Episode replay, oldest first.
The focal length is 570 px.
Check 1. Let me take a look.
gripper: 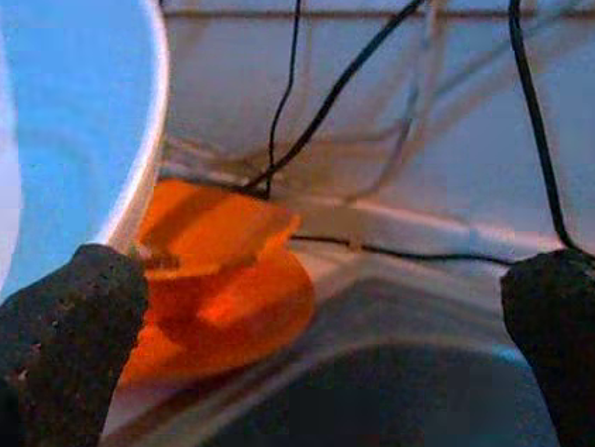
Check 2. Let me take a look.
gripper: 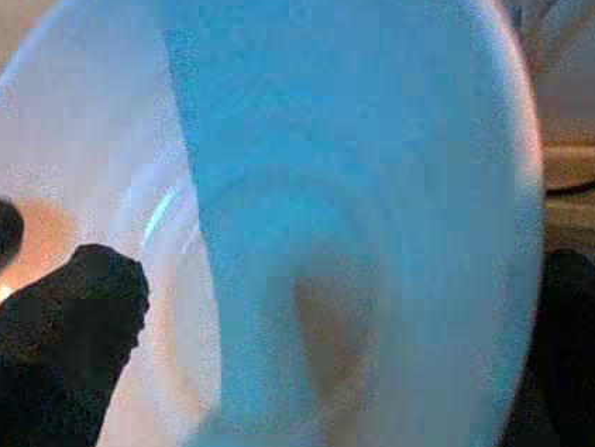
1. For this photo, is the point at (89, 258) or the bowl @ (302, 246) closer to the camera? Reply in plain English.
Depth-wise, of the point at (89, 258) and the bowl @ (302, 246), the nearer is the point at (89, 258).
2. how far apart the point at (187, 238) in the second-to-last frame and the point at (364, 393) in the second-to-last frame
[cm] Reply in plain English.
The estimated distance from the point at (364, 393) in the second-to-last frame to the point at (187, 238) in the second-to-last frame is 18.1 cm.
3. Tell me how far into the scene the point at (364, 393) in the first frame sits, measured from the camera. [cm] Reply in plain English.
The z-distance from the camera to the point at (364, 393) in the first frame is 35.5 cm.
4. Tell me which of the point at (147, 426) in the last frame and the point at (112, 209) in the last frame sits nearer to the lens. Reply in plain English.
Comparing how far the point at (147, 426) in the last frame and the point at (112, 209) in the last frame are from the camera, the nearer is the point at (147, 426) in the last frame.
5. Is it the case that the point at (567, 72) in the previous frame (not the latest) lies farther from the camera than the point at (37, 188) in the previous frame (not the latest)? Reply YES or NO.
YES
